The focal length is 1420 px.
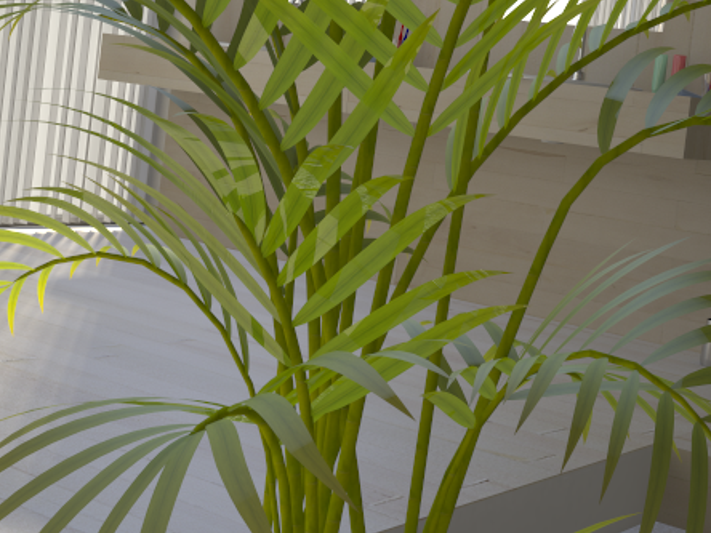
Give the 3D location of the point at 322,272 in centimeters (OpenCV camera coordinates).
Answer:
(-2, 0, 96)

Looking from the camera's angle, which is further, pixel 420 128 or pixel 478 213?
pixel 478 213

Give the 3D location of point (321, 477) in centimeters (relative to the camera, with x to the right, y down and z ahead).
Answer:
(-2, 11, 73)

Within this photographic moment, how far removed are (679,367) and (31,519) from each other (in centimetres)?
238

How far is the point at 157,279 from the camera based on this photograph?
181 inches

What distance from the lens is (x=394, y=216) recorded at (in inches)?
36.2

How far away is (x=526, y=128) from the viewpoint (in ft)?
14.0

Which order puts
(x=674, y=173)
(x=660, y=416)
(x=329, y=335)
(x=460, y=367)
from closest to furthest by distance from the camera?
(x=660, y=416) < (x=329, y=335) < (x=460, y=367) < (x=674, y=173)

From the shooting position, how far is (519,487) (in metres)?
2.68

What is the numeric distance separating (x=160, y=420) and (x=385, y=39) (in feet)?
6.84

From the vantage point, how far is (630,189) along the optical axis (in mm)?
4495

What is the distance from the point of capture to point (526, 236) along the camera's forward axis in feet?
15.5

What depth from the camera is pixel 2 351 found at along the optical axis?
3.31 metres

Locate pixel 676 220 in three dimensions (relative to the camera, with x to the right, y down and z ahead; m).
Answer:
(1.00, -0.15, 4.41)

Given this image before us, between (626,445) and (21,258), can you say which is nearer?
(626,445)

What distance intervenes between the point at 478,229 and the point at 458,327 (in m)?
4.00

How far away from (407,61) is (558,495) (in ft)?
6.73

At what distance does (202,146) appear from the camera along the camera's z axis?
76cm

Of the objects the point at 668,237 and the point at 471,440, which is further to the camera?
the point at 668,237

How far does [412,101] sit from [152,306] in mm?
1074

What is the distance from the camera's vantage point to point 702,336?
2.86ft

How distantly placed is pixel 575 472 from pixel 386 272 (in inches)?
78.5

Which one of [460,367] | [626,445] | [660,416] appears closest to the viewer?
[660,416]
